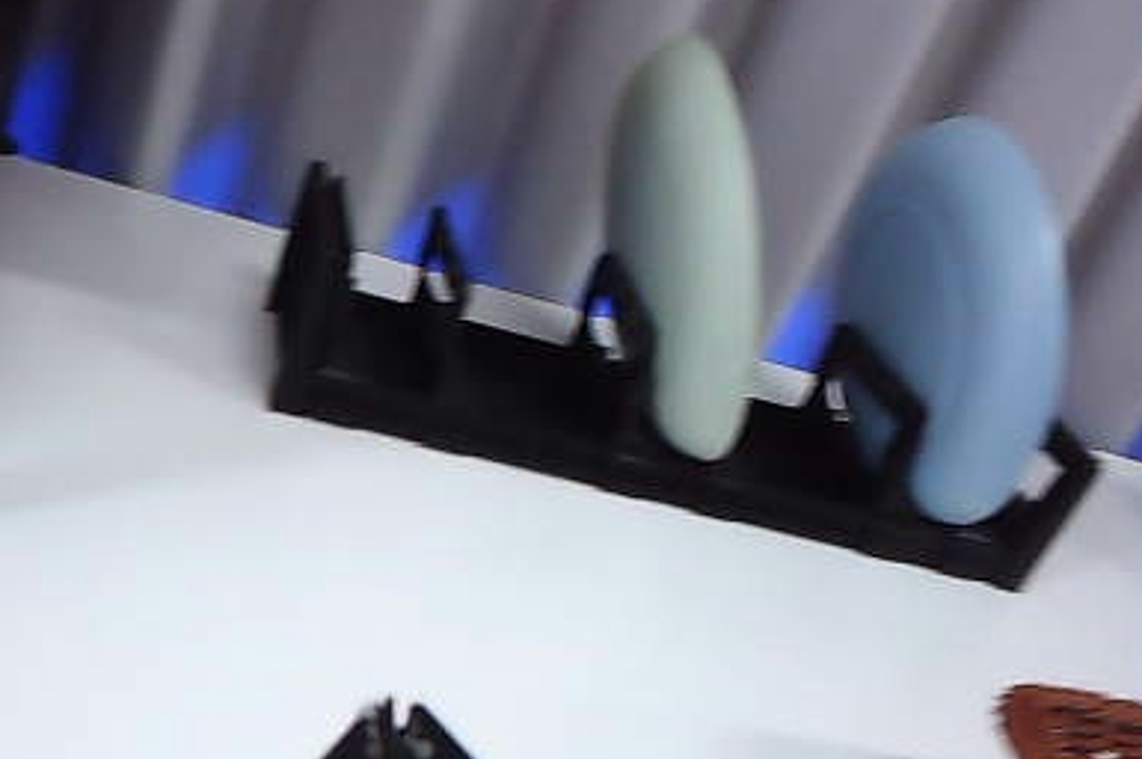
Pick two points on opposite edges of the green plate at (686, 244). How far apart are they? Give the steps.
Physical size ≈ 18.7 cm
Edges: (676, 37), (691, 458)
Apparent size = sqrt((691 - 676)^2 + (458 - 37)^2) = 421 px
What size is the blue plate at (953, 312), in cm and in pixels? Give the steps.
Physical size ≈ 16.6 cm
Edges: (893, 146), (1030, 465)
Apparent size = sqrt((1030 - 893)^2 + (465 - 146)^2) = 347 px
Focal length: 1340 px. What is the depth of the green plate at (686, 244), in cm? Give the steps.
Depth = focal length * physical size / apparent size = 1340 * 18.7 / 421 = 59.5 cm
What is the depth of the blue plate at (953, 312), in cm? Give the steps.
Depth = focal length * physical size / apparent size = 1340 * 16.6 / 347 = 64.1 cm
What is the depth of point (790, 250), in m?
0.82
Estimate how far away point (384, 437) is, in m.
0.61
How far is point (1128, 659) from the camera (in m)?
0.67
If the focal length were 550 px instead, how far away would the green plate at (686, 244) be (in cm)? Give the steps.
Depth = focal length * physical size / apparent size = 550 * 18.7 / 421 = 24.4 cm
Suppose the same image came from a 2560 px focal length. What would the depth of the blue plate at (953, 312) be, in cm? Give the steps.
Depth = focal length * physical size / apparent size = 2560 * 16.6 / 347 = 122.5 cm
